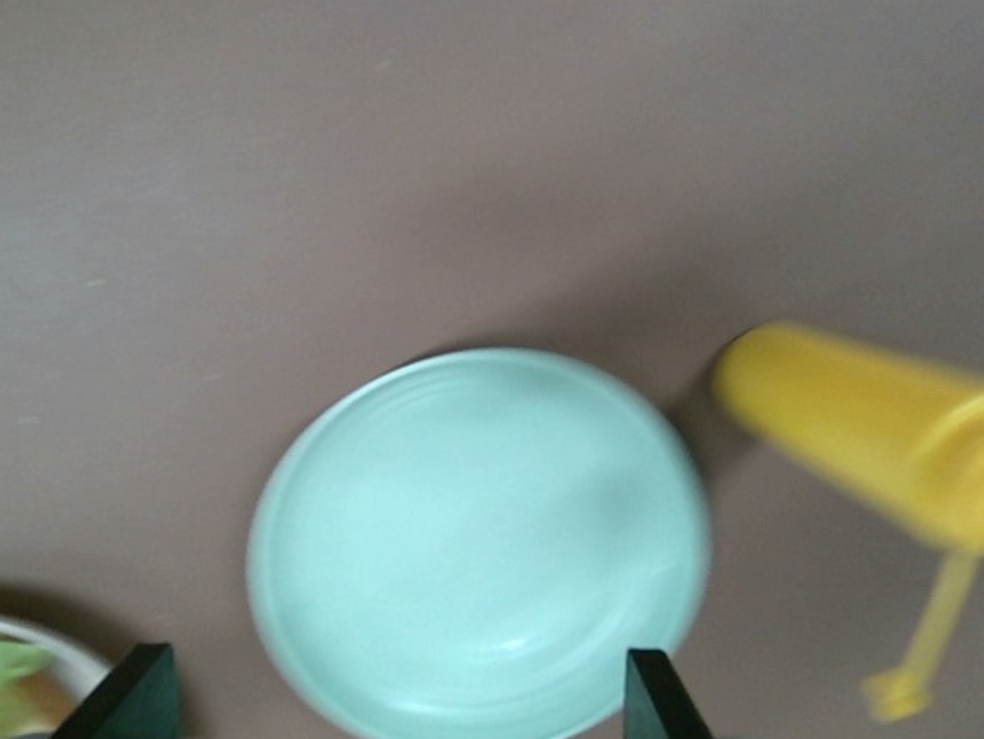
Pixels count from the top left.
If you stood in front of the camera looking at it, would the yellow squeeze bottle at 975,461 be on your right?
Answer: no
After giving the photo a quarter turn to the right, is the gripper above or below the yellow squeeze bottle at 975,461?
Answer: above
